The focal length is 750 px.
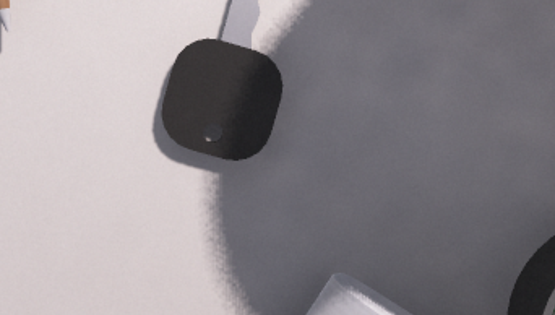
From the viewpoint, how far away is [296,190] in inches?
6.14

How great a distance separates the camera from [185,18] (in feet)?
0.494

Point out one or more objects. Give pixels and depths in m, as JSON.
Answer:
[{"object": "key", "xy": [228, 73], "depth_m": 0.149}]

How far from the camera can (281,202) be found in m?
0.156

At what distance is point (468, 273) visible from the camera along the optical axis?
161mm

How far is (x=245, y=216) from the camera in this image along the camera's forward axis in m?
0.155

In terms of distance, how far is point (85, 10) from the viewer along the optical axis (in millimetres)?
148

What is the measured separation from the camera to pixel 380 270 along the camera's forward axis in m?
0.159

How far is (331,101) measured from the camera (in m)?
0.155
